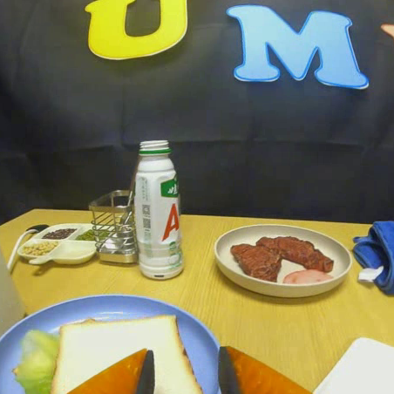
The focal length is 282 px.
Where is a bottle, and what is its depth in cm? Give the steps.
Position in the image: (157, 211)
Edges: (133, 211), (178, 208)
Size in the image = √((178 − 133)² + (211 − 208)²) = 45 px
Physical size ≈ 5.6 cm
Distance = focal length × physical size ÷ size in the image = 282 × 5.6 ÷ 45 = 35.1 cm
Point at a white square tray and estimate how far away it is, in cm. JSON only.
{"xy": [392, 389], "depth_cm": 14.4}
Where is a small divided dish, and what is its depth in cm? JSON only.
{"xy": [57, 247], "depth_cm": 42.2}
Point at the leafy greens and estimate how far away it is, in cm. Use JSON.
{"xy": [37, 363], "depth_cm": 17.0}
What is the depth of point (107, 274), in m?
0.379
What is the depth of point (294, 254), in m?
0.400
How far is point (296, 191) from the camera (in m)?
0.642
